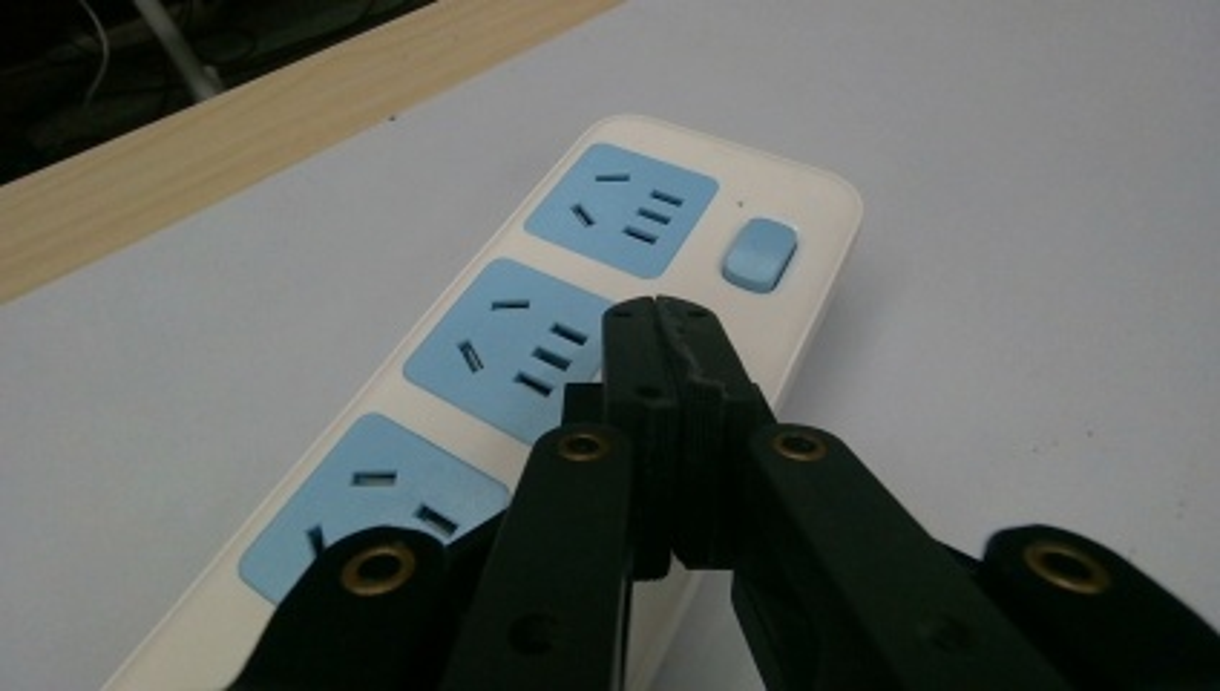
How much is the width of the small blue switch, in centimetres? 1.3 centimeters.
